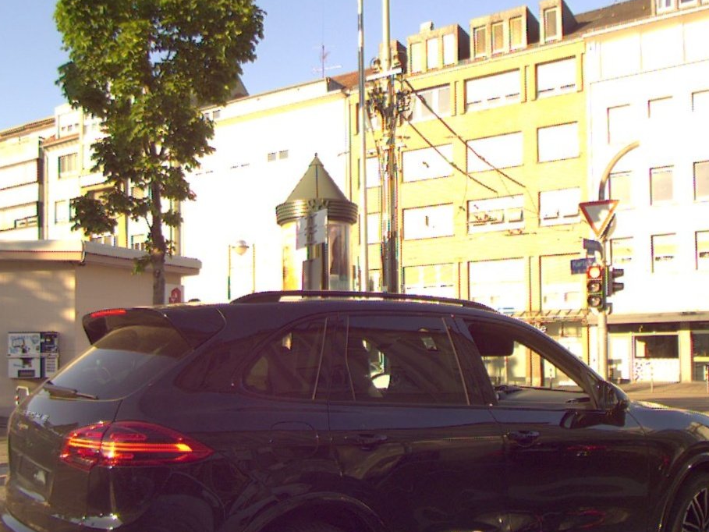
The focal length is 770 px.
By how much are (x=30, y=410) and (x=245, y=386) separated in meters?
0.98

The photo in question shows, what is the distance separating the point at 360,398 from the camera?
3397mm

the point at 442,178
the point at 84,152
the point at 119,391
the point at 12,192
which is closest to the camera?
the point at 119,391

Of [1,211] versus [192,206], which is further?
[1,211]

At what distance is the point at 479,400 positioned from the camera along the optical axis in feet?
12.9

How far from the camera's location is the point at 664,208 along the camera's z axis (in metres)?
37.5

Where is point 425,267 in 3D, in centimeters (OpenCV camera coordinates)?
(377, 11, 4314)

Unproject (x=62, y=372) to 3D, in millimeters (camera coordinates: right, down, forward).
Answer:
(-1315, 455, 3308)

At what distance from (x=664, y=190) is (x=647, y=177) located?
7.73ft

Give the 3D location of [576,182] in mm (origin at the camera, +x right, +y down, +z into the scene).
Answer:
(10736, -3847, 39579)

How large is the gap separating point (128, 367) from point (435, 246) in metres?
39.9

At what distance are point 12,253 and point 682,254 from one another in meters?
30.2

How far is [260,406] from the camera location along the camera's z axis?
10.6 feet

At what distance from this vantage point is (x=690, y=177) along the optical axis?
37407 millimetres

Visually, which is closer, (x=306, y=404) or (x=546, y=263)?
(x=306, y=404)

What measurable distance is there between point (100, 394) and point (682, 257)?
3757 centimetres

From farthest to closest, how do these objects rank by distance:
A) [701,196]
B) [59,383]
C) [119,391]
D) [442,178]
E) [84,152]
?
[442,178], [701,196], [84,152], [59,383], [119,391]

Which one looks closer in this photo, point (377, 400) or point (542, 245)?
point (377, 400)

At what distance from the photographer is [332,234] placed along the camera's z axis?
15565 mm

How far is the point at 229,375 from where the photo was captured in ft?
10.4

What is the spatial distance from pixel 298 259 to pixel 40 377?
9.22 meters

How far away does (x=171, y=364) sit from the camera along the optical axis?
9.81ft

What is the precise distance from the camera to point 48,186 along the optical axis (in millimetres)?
57778
